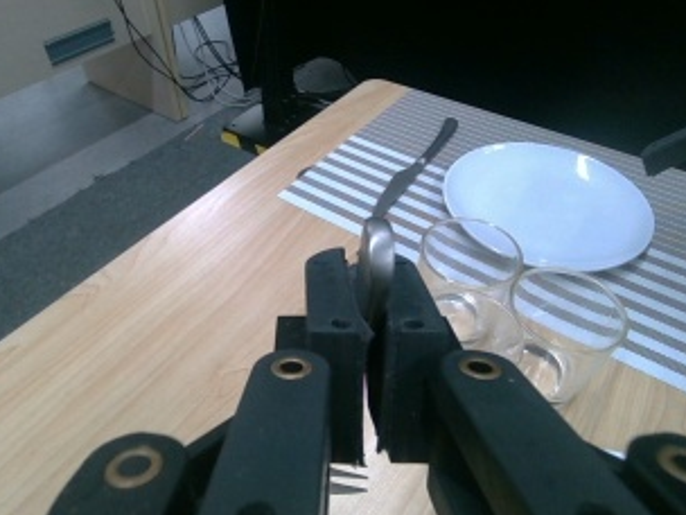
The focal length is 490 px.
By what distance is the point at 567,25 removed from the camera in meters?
0.969

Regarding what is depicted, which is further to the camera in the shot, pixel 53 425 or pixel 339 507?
pixel 53 425

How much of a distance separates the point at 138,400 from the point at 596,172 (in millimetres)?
513

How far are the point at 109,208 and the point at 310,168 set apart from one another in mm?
1064

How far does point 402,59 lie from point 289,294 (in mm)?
1120

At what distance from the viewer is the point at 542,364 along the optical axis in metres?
0.328

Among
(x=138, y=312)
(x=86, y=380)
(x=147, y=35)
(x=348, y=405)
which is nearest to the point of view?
(x=348, y=405)

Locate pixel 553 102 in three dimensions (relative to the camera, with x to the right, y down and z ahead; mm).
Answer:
(440, -325, 1063)

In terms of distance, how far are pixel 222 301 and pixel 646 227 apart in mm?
409

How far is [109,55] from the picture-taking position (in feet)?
5.809

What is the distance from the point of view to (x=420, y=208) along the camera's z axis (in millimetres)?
525

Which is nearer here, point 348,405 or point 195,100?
point 348,405

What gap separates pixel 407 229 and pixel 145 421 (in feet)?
0.985

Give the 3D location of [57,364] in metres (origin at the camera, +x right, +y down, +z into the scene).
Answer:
(-0.232, 0.087, 0.379)

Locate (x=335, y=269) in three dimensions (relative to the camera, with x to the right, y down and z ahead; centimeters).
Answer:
(-0.2, 0.3, 10.2)

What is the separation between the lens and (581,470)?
0.177 ft

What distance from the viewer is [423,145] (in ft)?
1.999

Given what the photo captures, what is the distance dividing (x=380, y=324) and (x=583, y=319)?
32.2cm

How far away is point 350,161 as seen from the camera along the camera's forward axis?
584mm

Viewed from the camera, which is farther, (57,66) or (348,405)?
(57,66)

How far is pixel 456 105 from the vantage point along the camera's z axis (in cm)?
68.1

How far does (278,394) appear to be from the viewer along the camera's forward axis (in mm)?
66

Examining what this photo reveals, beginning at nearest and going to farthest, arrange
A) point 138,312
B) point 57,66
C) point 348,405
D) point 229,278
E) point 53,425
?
point 348,405 → point 53,425 → point 138,312 → point 229,278 → point 57,66
